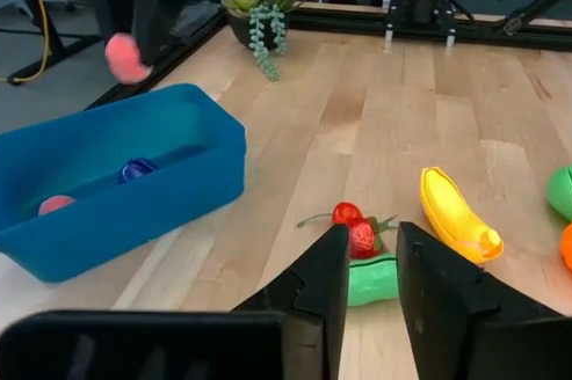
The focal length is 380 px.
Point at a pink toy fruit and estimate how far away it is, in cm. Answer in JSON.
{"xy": [129, 71], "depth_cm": 25.2}
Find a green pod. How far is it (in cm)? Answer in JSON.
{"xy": [374, 276], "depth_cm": 24.8}
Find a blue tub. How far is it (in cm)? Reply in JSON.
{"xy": [56, 158], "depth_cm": 33.4}
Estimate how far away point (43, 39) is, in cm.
267.9
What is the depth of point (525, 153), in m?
0.41
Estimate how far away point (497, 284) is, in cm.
6.9
